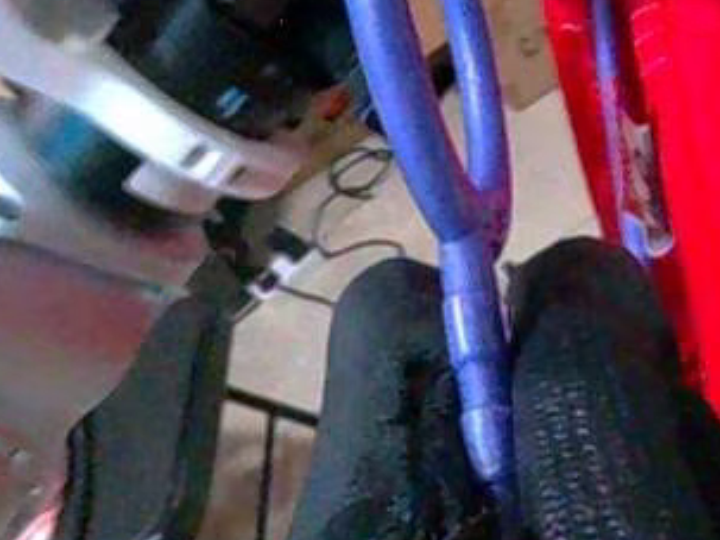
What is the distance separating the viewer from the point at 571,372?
69mm

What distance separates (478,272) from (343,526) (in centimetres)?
2.4

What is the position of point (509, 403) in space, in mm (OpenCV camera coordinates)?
(11, 10, 72)

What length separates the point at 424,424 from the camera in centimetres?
7.1

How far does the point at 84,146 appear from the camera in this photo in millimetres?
187

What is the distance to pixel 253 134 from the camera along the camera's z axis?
18.7 cm

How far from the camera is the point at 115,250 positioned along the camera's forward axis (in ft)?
0.654

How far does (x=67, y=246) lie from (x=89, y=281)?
0.010m

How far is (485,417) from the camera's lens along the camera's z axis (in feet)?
0.233

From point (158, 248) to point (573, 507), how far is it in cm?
15.5

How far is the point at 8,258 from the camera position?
18.9 centimetres

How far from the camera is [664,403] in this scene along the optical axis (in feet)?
0.222

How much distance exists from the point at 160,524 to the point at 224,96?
0.762 m

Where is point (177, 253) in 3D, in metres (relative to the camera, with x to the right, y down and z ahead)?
(-0.038, -0.004, 0.208)

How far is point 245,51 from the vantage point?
0.173 meters

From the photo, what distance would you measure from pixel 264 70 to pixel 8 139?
54mm

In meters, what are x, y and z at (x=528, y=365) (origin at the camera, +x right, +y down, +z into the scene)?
(0.013, 0.007, 0.072)
